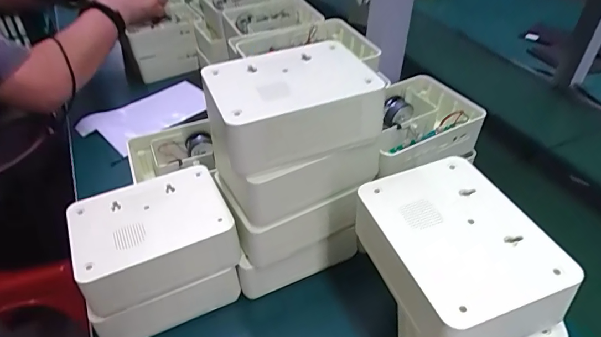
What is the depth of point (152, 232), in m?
0.386
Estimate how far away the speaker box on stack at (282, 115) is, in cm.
37.5
